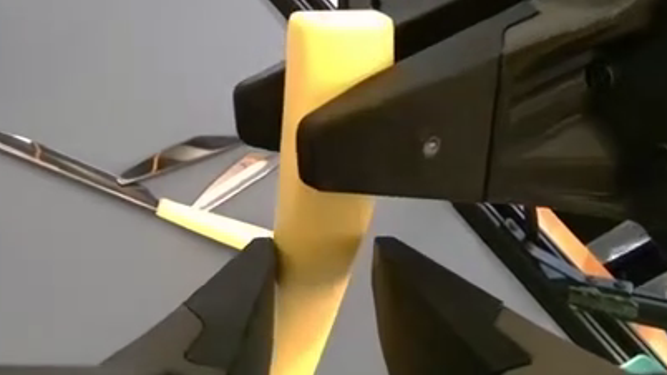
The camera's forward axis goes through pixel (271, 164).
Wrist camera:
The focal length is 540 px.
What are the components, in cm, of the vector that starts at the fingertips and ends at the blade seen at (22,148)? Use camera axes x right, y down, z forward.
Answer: (-13.9, -2.7, 16.7)
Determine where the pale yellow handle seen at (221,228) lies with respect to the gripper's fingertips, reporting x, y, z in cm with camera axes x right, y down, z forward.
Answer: (-3.8, 1.7, 19.4)
